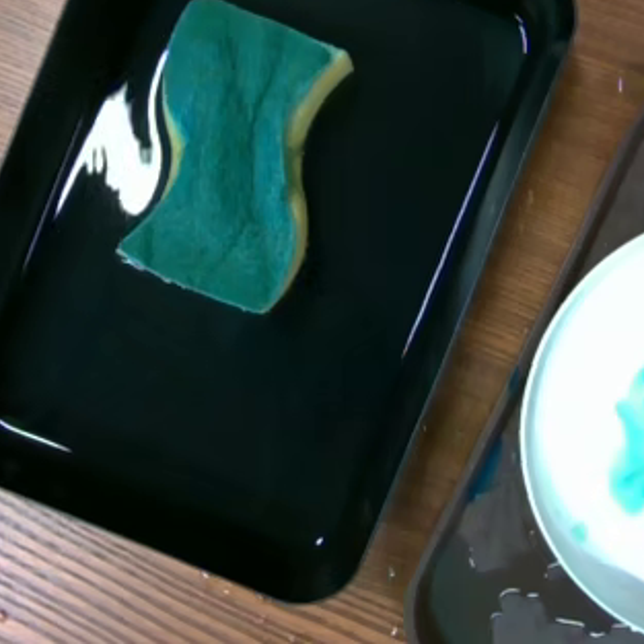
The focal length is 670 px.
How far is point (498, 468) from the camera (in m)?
0.295
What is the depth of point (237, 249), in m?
0.264
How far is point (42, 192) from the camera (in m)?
0.289
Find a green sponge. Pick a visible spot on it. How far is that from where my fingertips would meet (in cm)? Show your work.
Where the fingertips would meet: at (315, 510), depth ≈ 9.5 cm
Green sponge: at (231, 151), depth ≈ 26.3 cm
Ahead = object depth − fingertip depth = 26.3 − 9.5 = 16.8 cm
Right of the fingertips ≈ -3.5 cm
Down from the fingertips ≈ -8.2 cm
Straight-line distance = √(ahead² + right² + down²) = √(16.8² + (-3.5)² + (-8.2)²) = 19.0 cm
